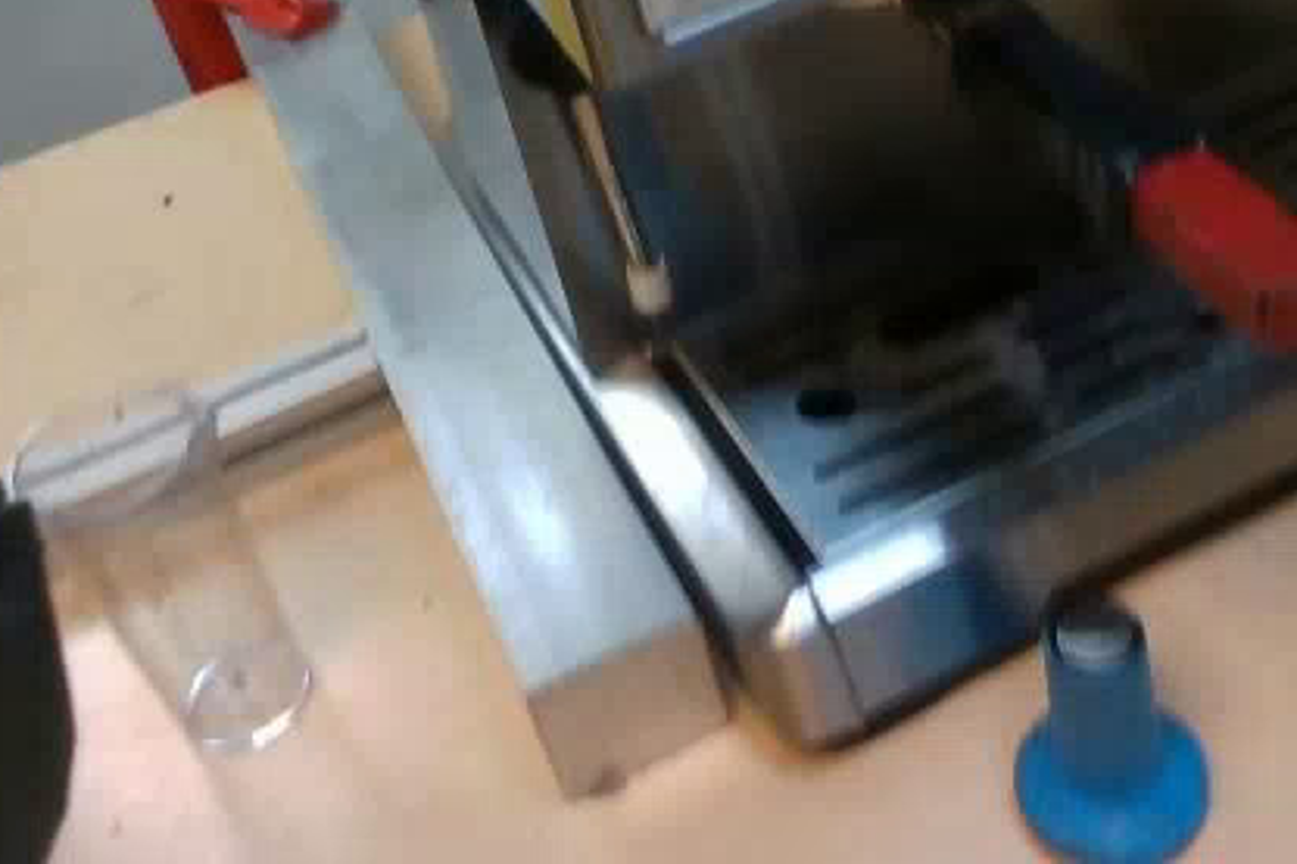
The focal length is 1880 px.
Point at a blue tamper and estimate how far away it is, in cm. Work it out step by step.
Pixel: (1114, 778)
Endpoints: (1030, 731), (1192, 731)
Apparent span = 1192 - 1030 = 162 px
True span: about 4.2 cm
Depth = focal length * true span / apparent span = 1880 * 4.2 / 162 = 48.7 cm
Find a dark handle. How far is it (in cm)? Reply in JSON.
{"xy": [1086, 116], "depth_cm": 42.8}
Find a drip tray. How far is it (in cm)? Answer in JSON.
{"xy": [977, 394], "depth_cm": 56.1}
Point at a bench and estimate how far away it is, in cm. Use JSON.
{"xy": [7, 304], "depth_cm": 79.2}
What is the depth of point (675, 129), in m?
0.572
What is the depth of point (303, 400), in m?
0.663
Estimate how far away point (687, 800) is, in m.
0.536
